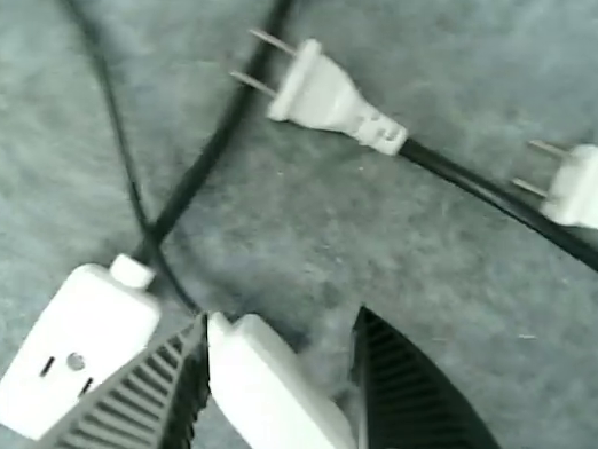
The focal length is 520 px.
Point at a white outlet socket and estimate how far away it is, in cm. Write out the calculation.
Position in the image: (278, 402)
Edge pixels: (237, 431), (305, 376)
Size in the image = √((305 - 237)² + (431 - 376)²) = 87 px
True size ≈ 2.4 cm
Depth = focal length · true size / size in the image = 520 · 2.4 / 87 = 14.3 cm
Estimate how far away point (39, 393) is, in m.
0.140
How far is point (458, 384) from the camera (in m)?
0.164
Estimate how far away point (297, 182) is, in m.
0.154
